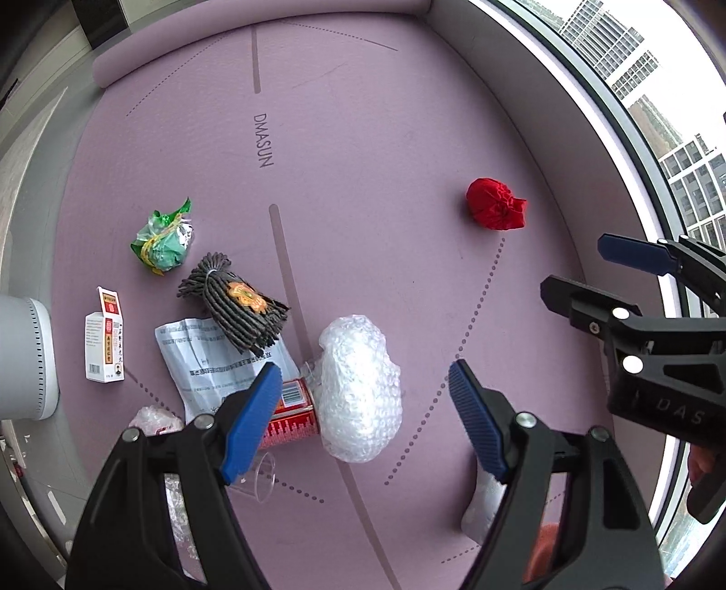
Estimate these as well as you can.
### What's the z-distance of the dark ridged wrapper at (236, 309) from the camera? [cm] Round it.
24 cm

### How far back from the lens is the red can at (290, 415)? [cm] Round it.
23 cm

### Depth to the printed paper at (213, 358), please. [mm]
278 mm

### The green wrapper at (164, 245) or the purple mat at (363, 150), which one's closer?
the green wrapper

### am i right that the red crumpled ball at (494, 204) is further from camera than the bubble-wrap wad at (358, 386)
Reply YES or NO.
YES

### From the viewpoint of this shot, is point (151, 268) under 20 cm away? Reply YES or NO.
NO

